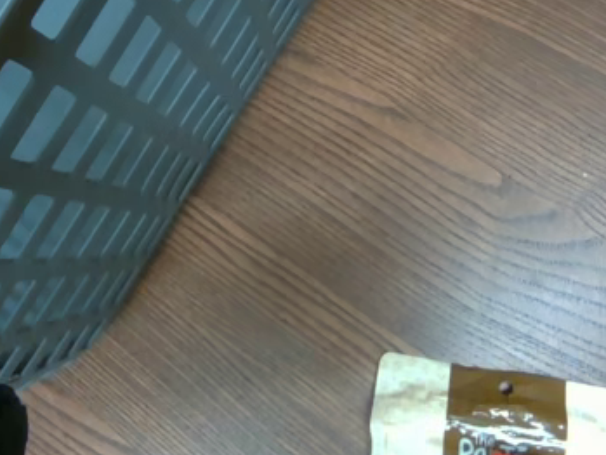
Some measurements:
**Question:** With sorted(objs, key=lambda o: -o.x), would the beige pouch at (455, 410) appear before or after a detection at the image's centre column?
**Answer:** Before

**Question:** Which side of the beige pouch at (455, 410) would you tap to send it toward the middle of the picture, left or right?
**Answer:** Right

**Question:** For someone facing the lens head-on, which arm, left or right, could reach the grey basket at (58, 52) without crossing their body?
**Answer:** Right

